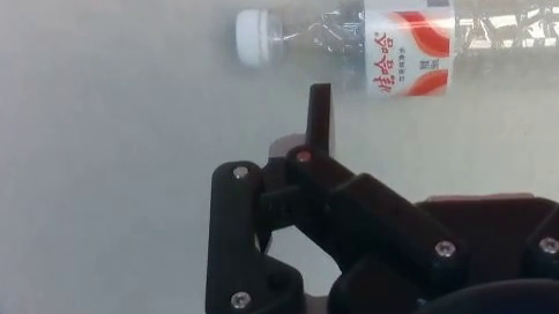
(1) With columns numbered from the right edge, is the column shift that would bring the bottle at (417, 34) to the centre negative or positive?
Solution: Positive
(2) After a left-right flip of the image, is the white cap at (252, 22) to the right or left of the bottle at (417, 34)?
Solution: Right
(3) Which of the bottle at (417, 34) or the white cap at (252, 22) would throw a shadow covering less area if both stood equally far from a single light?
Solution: The white cap
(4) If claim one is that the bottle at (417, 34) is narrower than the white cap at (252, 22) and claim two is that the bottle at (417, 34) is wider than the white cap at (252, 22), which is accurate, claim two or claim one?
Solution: Claim two
